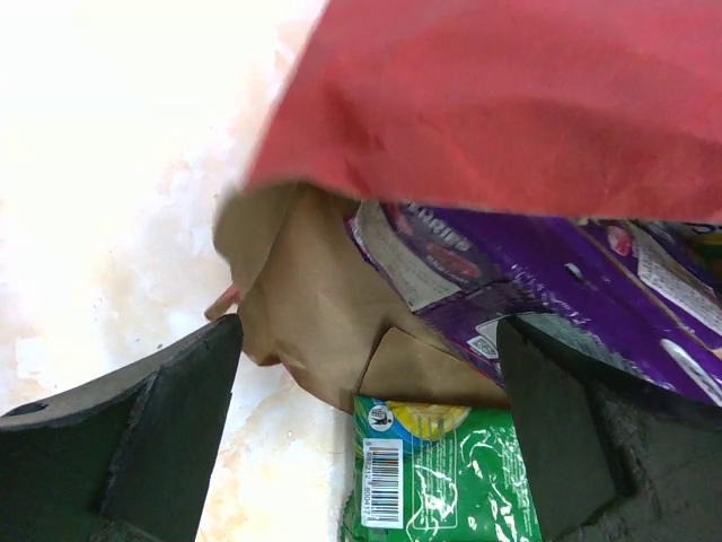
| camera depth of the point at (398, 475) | 19.1 cm |
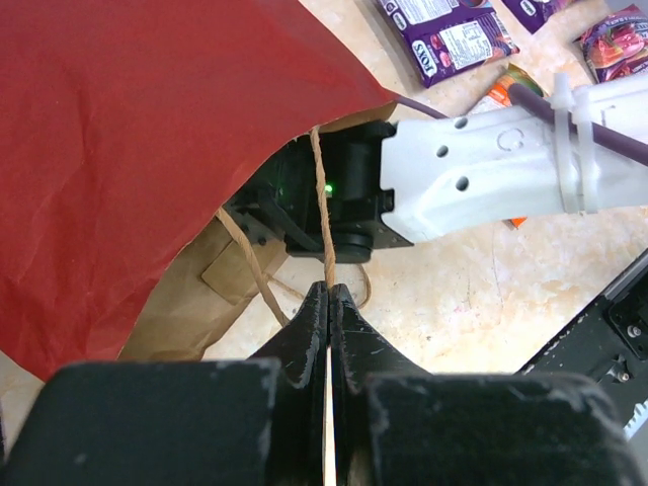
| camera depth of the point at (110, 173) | 19.7 cm |
